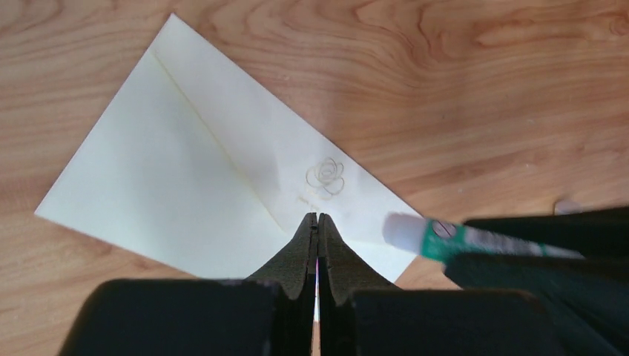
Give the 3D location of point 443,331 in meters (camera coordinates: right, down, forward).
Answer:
(0.012, 0.014, 0.030)

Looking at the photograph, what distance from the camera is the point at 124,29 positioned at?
0.430ft

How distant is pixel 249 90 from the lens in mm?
159

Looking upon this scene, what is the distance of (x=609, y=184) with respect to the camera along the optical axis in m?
0.32

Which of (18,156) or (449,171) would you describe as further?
(449,171)

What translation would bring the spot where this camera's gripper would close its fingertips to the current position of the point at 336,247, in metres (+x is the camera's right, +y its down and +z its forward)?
(0.006, 0.003, -0.049)

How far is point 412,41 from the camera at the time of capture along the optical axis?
0.18 metres

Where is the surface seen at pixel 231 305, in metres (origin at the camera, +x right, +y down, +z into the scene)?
(-0.009, 0.012, 0.032)

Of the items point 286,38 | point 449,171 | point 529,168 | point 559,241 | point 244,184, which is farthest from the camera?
point 529,168

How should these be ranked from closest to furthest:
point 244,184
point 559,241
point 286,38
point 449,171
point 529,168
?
1. point 559,241
2. point 286,38
3. point 244,184
4. point 449,171
5. point 529,168

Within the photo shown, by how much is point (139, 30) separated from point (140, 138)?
0.153 feet

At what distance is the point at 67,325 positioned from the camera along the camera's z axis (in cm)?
17.1

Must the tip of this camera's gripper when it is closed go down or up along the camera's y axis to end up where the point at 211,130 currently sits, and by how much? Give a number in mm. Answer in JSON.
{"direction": "up", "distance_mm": 43}

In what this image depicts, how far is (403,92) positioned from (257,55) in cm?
8.9

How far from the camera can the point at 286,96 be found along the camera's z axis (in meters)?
0.17

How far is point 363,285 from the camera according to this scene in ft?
0.24

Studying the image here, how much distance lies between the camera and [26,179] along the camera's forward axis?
13.9cm

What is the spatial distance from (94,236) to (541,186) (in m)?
0.33

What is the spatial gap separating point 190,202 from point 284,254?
95mm

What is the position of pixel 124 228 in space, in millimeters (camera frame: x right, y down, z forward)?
(-100, 24, 163)

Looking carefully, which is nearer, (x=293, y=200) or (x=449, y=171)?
(x=293, y=200)

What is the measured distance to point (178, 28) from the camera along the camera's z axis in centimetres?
13.8

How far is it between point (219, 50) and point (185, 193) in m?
0.07

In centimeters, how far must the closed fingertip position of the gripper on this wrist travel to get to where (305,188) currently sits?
4.6

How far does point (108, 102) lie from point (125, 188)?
4.1 centimetres

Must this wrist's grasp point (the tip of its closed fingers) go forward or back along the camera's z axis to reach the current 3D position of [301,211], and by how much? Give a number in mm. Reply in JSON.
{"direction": "forward", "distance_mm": 49}

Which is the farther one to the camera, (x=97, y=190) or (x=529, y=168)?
(x=529, y=168)
